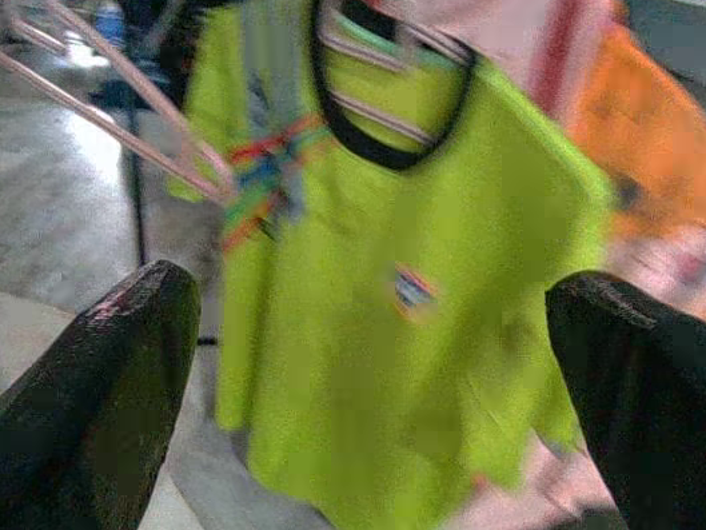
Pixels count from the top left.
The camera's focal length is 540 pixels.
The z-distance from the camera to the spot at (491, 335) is 36 cm.
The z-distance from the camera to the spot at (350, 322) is 46 cm.
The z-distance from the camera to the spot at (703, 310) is 41 cm.
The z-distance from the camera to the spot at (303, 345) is 52 cm.
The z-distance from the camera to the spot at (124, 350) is 7 cm.
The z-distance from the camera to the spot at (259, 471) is 67 cm.
